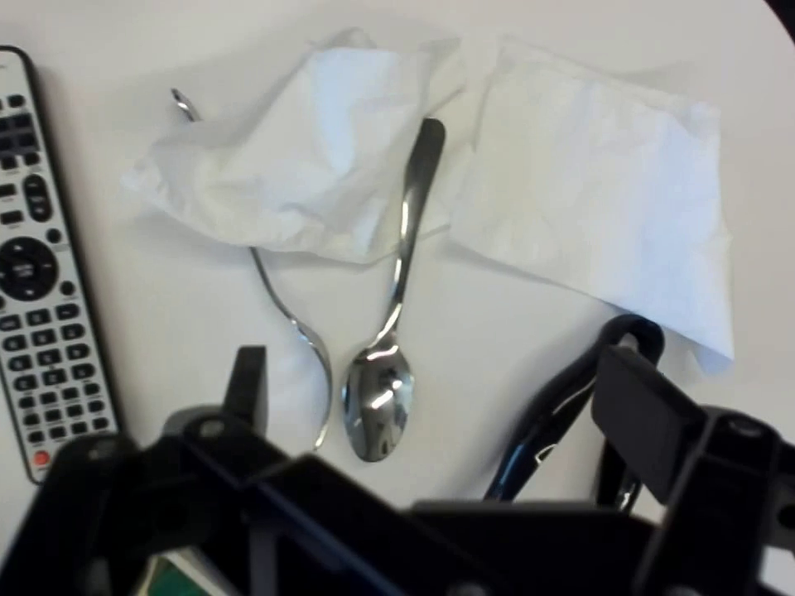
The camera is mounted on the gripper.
Input: Hey, how wide's the white napkin near (588, 208), in cm? Leave out the unit.
Output: 14.8
Input: What's the camera depth reading for the white napkin near (588, 208), in cm? Leave out the unit.
Output: 32.7
